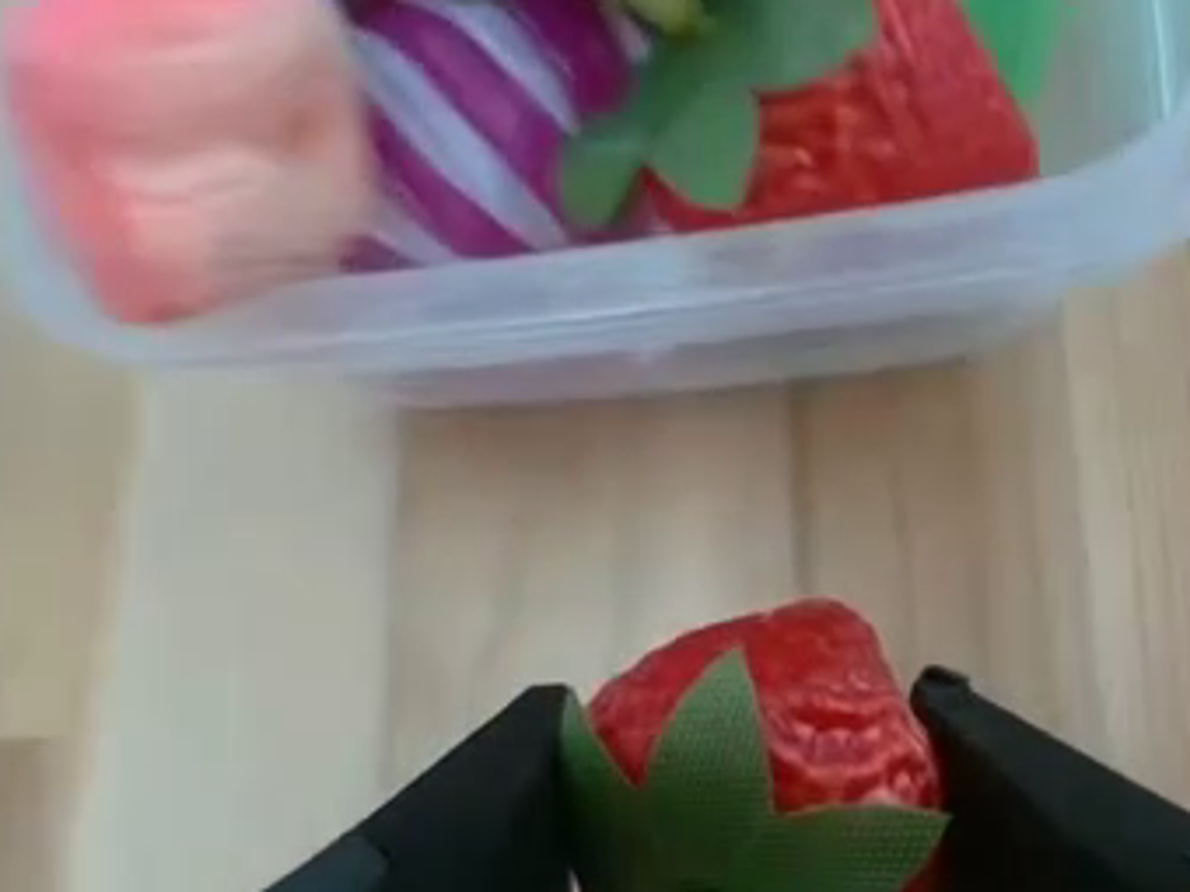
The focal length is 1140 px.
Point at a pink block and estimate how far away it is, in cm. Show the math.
Pixel: (183, 124)
Endpoints: (29, 169), (358, 87)
Size in pixels = sqrt((358 - 29)^2 + (169 - 87)^2) = 339 px
Actual size ≈ 2.8 cm
Depth = focal length * actual size / size in pixels = 1140 * 2.8 / 339 = 9.4 cm
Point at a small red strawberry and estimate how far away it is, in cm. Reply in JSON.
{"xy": [782, 732], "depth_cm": 8.7}
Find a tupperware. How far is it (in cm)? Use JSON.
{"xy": [1146, 194], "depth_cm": 8.8}
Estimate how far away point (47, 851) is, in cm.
15.3
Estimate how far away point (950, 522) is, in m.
0.137
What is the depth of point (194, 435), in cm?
16.6
